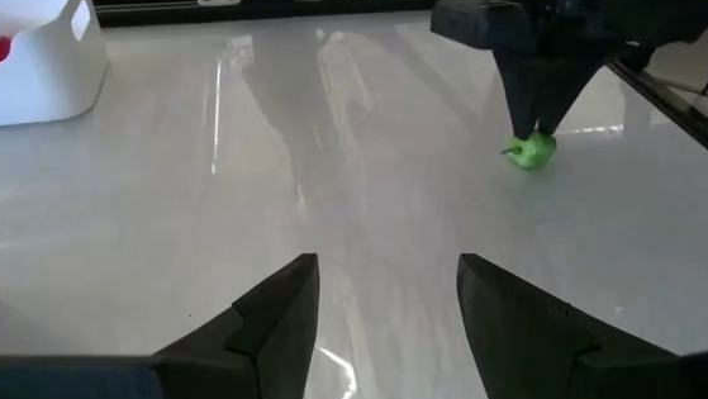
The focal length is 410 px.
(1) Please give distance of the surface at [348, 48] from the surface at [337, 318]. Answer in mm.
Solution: about 321 mm
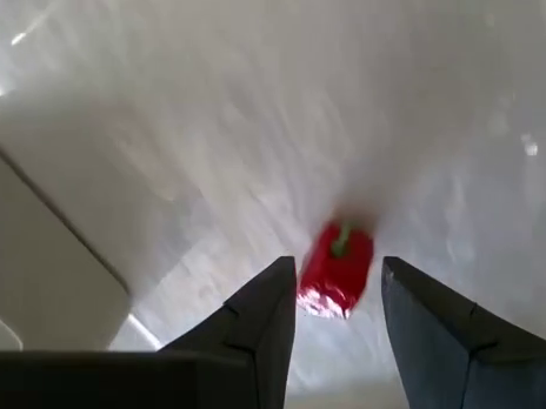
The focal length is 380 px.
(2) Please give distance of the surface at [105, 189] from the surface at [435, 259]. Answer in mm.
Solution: about 145 mm
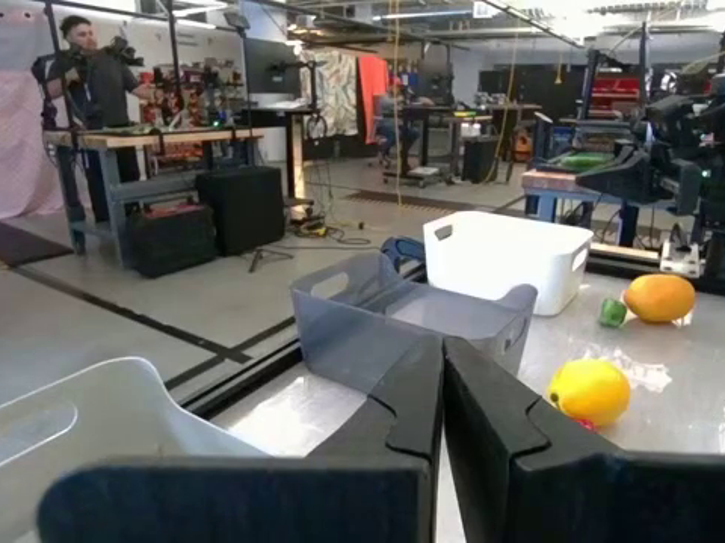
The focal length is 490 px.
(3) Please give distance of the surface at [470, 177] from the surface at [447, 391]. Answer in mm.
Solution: about 5114 mm
